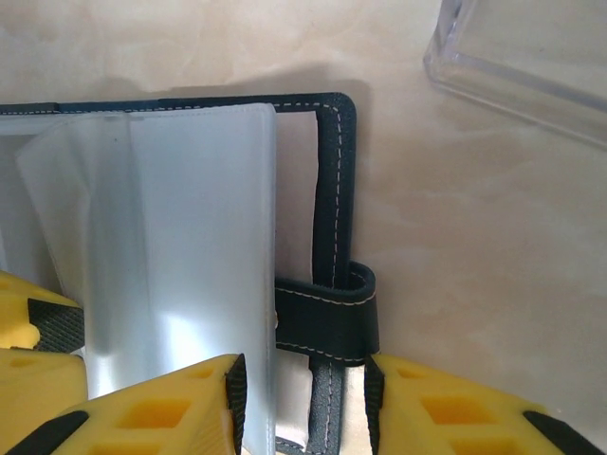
Which object, the spot at (55,204) or the spot at (574,343), has more distance to the camera? -> spot at (55,204)
What depth would a depth sensor at the camera report for the spot at (234,165) (inches)? Leave out the unit. -> 3.6
How far is the spot at (505,163) located from the spot at (574,343) (inches)? Leave out the unit. -> 1.7
How much distance separates the camera from the spot at (505,163) (inches)? Leave out the unit. -> 3.3
Would you say the spot at (505,369) or the spot at (138,290) is farther from the camera? -> spot at (138,290)
Compute the depth of the spot at (221,156) in camera coordinates. I need it in inches. Leave out the unit. -> 3.7
